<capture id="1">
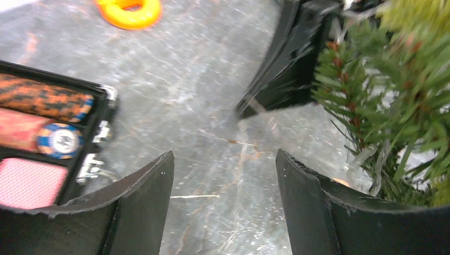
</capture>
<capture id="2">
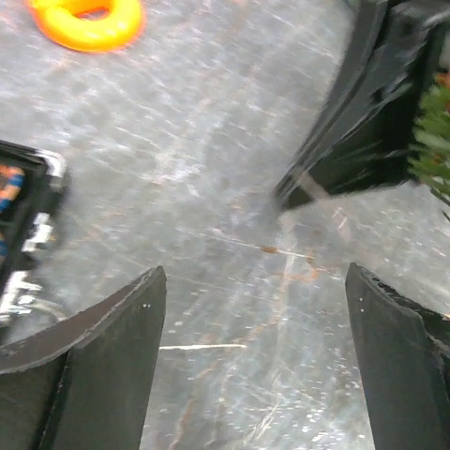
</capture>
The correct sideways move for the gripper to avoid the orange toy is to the right.
